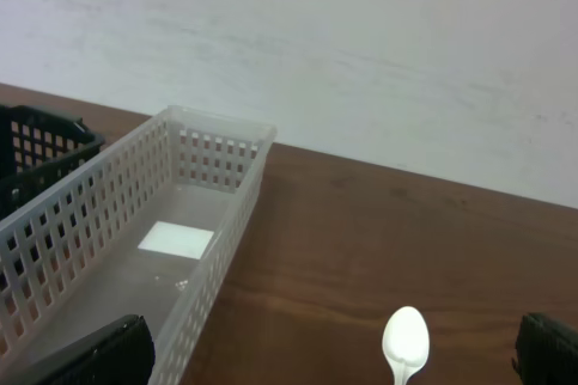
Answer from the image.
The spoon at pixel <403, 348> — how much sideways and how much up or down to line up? Right 6.1 cm, then down 16.3 cm.
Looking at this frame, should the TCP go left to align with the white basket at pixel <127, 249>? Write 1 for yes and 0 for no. 1
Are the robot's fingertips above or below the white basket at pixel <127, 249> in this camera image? Below.
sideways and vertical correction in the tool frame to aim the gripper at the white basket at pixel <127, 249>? Left 18.0 cm, then down 11.0 cm.
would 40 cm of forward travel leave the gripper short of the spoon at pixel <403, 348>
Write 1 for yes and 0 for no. 0
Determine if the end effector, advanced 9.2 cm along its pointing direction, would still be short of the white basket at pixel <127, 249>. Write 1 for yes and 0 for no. 1
